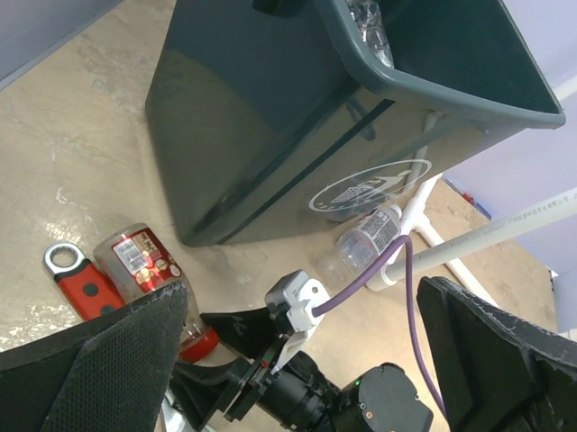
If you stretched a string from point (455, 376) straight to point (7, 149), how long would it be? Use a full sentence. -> A straight line from point (455, 376) to point (7, 149) would be 467 millimeters long.
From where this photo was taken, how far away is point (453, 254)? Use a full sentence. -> Point (453, 254) lies at roughly 469 millimeters from the camera.
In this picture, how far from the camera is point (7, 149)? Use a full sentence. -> In this image, the depth of point (7, 149) is roughly 418 millimeters.
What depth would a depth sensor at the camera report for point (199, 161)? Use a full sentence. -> Seen from the camera, point (199, 161) lies at a depth of 393 millimeters.
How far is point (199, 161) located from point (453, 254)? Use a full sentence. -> The direct distance between point (199, 161) and point (453, 254) works out to 322 millimeters.
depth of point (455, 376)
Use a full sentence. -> The image puts point (455, 376) at a depth of 105 millimeters.
